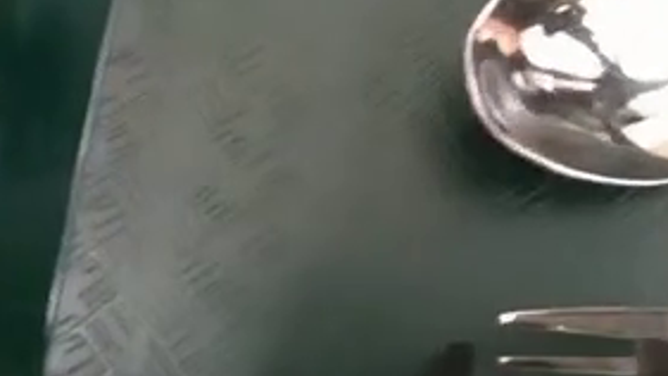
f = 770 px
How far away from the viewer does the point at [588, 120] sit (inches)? 4.3 in
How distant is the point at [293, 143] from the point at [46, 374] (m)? 0.050 m
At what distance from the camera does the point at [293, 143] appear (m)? 0.128 m
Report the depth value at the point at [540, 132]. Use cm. 11.1 cm
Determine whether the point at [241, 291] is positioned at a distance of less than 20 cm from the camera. yep
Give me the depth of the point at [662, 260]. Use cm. 12.1 cm
